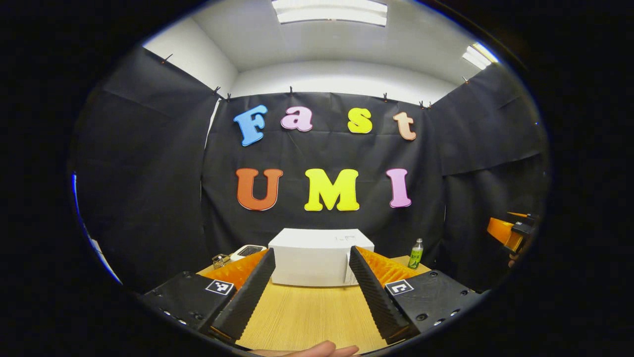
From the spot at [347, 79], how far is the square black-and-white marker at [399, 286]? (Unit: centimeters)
about 162.5 cm
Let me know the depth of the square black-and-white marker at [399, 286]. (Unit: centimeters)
about 6.2 cm
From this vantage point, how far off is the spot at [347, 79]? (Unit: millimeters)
about 1179 mm
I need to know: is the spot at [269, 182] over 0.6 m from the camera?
yep
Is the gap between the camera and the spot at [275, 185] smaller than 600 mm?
nope
